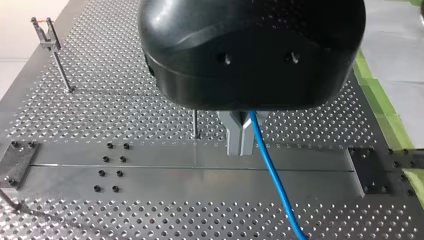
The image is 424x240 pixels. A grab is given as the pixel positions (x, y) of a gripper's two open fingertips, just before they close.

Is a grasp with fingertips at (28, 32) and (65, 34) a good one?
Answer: Yes

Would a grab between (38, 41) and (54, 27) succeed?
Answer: Yes

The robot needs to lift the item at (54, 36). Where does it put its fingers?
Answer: [[31, 33], [59, 35]]

